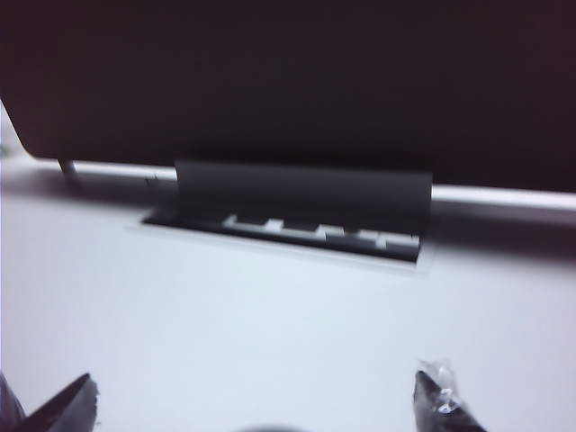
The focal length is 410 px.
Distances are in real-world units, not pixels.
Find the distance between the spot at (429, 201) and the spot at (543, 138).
My estimate is 12.1 cm.
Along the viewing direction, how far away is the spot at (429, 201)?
It's roughly 45.0 cm from the lens.
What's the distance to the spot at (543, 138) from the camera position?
40.0 cm, roughly.
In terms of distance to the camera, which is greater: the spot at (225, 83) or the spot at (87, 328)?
The spot at (225, 83).
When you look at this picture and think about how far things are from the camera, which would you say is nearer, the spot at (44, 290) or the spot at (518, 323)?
The spot at (518, 323) is closest.
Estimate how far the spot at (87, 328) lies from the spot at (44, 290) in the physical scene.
I'd say 10.5 cm.
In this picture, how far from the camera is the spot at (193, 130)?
Estimated at 58.4 cm.
